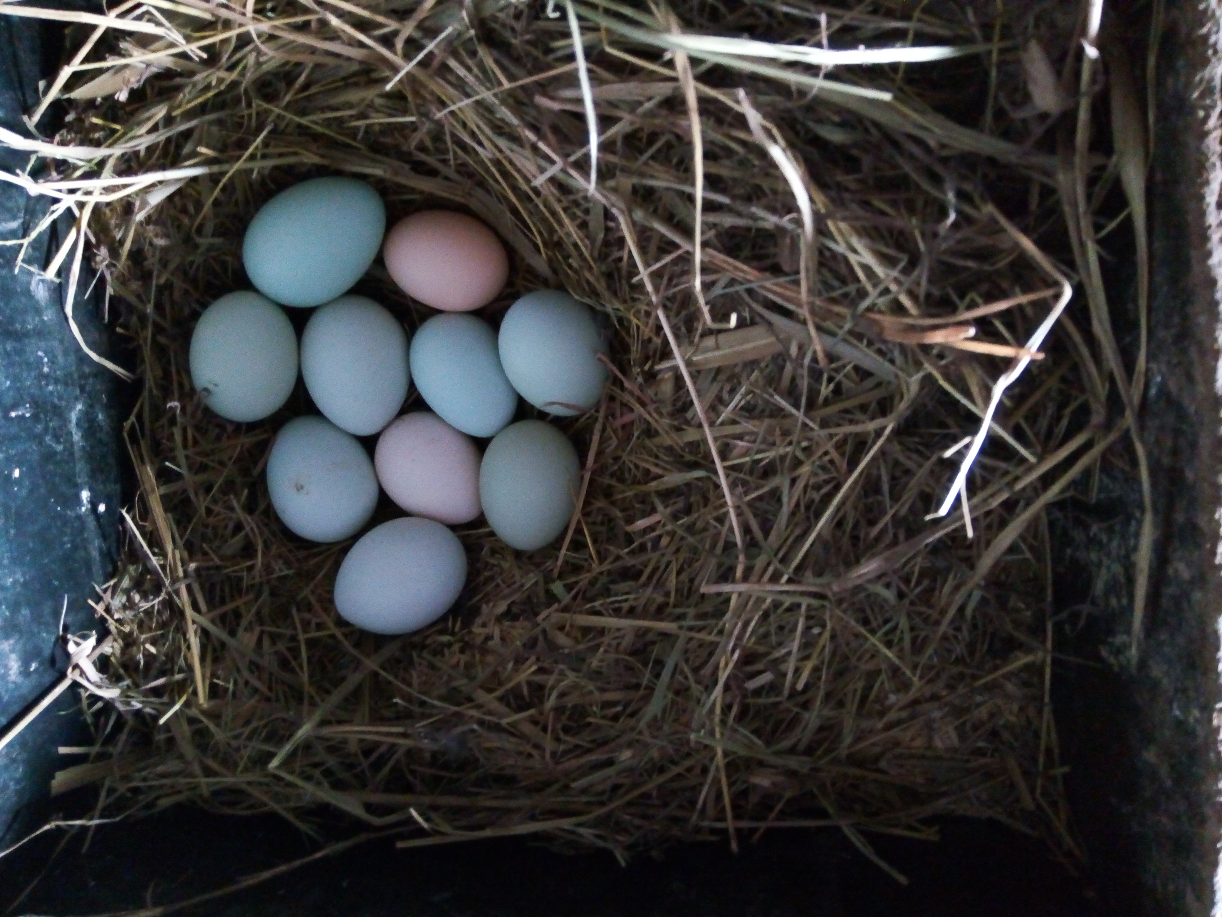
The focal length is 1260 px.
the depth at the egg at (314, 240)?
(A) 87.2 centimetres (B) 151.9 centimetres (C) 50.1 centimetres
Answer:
C
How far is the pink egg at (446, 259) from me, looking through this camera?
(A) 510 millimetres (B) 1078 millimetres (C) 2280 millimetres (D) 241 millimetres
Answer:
A
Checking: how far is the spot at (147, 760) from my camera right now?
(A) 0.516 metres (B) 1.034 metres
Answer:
A
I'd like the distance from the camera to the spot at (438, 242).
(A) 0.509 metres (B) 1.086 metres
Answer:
A
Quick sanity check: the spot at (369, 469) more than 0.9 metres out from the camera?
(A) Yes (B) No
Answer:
B
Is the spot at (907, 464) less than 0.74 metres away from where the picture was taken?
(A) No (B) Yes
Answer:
B
